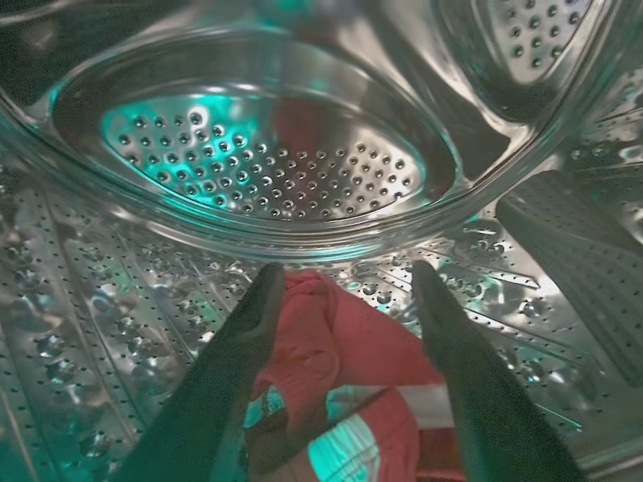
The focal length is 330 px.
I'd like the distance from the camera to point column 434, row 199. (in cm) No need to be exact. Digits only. 33
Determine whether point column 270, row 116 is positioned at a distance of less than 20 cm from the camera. no
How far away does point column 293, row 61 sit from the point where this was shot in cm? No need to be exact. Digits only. 28
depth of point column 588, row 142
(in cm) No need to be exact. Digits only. 25
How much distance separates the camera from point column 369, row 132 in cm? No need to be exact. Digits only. 31
